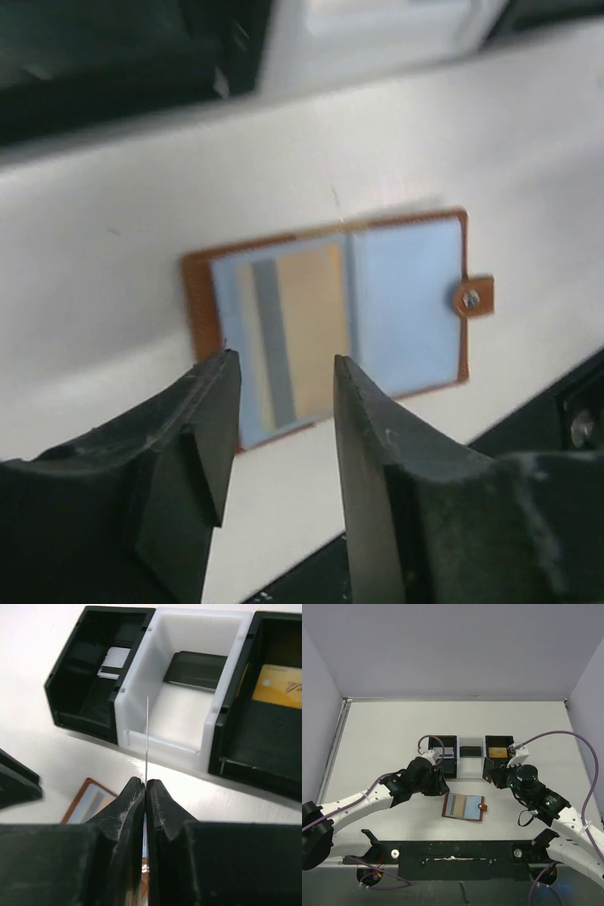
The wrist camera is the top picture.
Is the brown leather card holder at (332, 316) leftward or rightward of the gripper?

right

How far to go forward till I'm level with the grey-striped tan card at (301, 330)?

approx. 6.3 cm

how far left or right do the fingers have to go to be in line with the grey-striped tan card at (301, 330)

right 0.4 cm

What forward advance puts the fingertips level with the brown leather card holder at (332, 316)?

approx. 7.3 cm

